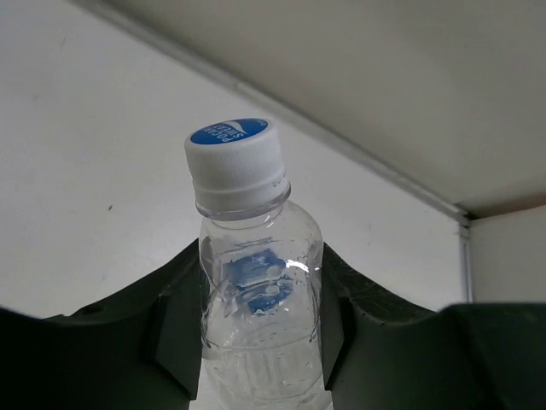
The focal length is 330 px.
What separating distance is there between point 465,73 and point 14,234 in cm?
61.6

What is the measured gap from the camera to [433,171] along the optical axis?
701 millimetres

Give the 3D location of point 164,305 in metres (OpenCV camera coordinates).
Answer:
(-0.027, 0.023, 0.081)

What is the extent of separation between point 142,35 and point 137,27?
1.3cm

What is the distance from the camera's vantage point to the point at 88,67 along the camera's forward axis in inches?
17.08

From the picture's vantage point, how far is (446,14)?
0.424m

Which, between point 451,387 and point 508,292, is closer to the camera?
point 451,387

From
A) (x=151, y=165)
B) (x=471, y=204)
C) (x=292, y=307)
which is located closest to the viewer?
(x=292, y=307)

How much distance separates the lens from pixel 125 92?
449 millimetres

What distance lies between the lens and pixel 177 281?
0.313 ft

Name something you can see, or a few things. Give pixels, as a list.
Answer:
- plain clear plastic bottle (256,282)

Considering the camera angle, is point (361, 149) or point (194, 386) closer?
point (194, 386)

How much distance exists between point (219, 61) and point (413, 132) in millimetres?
370

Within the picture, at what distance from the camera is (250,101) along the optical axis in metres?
0.556

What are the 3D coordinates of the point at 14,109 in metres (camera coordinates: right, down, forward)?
(-0.297, -0.114, 0.375)

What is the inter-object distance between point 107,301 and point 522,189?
84.1 cm

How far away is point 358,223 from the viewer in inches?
23.35

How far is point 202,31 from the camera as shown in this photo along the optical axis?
51.5 cm
